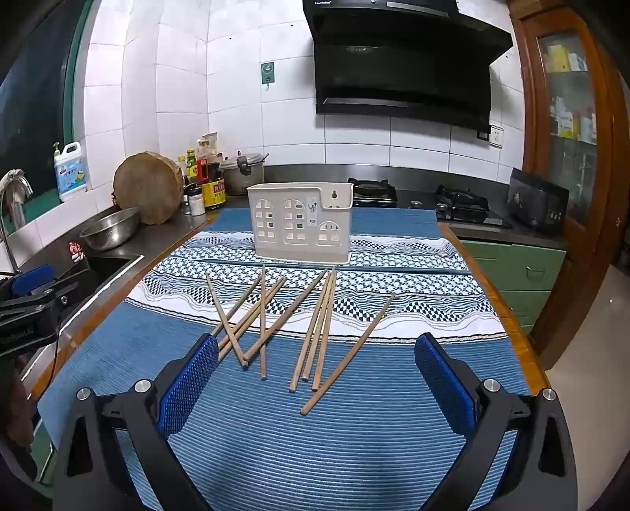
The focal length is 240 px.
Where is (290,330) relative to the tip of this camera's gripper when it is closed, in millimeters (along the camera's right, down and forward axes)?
(-33, 49, 190)

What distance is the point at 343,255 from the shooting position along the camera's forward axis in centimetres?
44.7

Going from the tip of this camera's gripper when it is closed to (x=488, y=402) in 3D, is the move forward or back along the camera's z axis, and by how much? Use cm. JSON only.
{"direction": "back", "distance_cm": 7.7}

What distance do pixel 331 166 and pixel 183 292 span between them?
3.260 ft

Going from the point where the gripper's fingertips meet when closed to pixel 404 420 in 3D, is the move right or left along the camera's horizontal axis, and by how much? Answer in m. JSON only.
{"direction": "right", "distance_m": 0.090}

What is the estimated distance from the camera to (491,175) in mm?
1018

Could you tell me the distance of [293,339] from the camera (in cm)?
30.4

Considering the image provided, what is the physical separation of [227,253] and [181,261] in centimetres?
11.1

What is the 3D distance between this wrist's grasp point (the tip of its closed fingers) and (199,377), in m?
0.07

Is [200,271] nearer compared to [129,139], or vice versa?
[200,271]

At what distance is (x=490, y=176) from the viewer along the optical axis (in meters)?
1.02

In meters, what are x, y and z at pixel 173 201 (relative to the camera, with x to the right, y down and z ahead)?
(-0.525, -0.248, 0.776)

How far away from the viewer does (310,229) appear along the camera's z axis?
1.414 feet

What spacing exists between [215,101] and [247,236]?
1.03 metres

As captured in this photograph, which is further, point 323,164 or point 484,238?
point 323,164

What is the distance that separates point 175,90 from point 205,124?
326 millimetres

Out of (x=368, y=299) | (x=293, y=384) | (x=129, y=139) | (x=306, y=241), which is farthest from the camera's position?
(x=129, y=139)

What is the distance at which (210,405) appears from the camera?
0.22 meters

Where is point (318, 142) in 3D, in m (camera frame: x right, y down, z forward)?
(0.024, -0.634, 1.119)

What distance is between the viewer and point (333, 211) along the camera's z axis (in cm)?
40.9

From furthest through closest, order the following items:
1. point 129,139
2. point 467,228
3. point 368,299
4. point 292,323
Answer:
point 129,139, point 467,228, point 368,299, point 292,323

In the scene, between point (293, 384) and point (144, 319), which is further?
point (144, 319)

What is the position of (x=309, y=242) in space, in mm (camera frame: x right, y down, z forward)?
(-9, -46, 443)

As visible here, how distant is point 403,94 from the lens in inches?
33.88

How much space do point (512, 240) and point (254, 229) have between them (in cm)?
89.7

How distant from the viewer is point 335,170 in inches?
45.55

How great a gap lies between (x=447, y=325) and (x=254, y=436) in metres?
0.28
